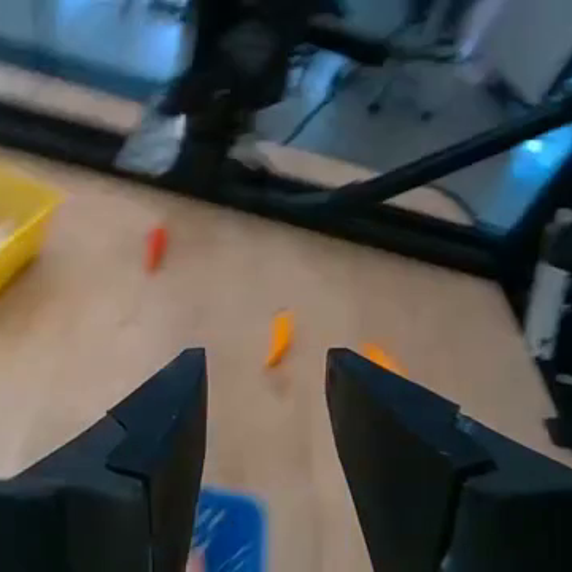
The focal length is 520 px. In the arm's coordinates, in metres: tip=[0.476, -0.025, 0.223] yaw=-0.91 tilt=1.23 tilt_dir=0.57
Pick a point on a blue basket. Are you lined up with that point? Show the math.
Blue basket: at (229, 526)
Where the gripper would land if lowered vertically: below the picture
Gap right in the picture ≈ 0.040 m
Gap up in the picture ≈ 0.056 m
Picture right, in the arm's axes = (cos(yaw), sin(yaw)) = (cos(-0.91), sin(-0.91)) = (0.614, -0.790)
Picture up, in the arm's axes = (-sin(yaw), cos(yaw)) = (0.790, 0.614)
Move = gap right × picture right + gap up × picture up = 0.040 × (0.614, -0.790) + 0.056 × (0.790, 0.614) = (0.069, 0.003) m
Target = tip + move = (0.476, -0.025) + (0.069, 0.003) = (0.545, -0.022) m
Distance to move = √(0.069² + 0.003²) = 0.069 m
Lined up (within 0.02 m)? 0.069 ≥ 0.02, so no
